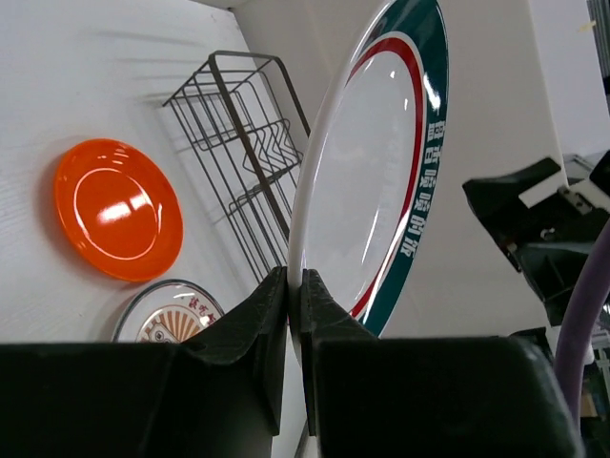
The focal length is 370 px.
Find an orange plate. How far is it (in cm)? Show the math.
Position in the image: (117, 207)
Endpoints: (72, 149), (164, 271)
Size in pixels = √((164 − 72)² + (271 − 149)²) = 153 px
True size ≈ 14.7 cm
Distance = focal length × true size ÷ size in pixels = 370 × 14.7 ÷ 153 = 35.5 cm
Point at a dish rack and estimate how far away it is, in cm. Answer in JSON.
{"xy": [246, 143], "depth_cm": 46.9}
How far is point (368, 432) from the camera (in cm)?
2.9
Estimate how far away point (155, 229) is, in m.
0.418
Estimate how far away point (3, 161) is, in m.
0.297
